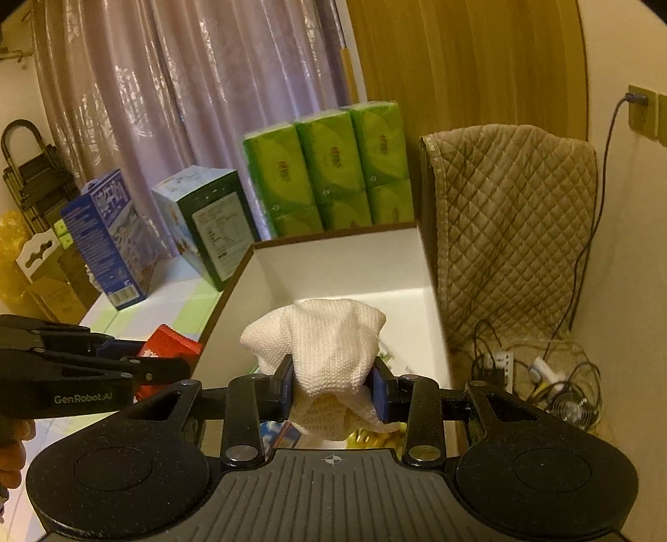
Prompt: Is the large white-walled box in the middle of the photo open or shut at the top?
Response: Open at the top

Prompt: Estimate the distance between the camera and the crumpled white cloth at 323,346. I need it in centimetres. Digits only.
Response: 13.1

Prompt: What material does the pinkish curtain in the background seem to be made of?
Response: Fabric

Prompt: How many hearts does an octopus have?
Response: An octopus has three hearts.

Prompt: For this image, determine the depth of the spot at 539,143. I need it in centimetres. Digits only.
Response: 47.4

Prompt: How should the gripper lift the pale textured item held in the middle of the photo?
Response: Pinch it firmly between the jaws and lift it straight up so that it clears the sides of the box.

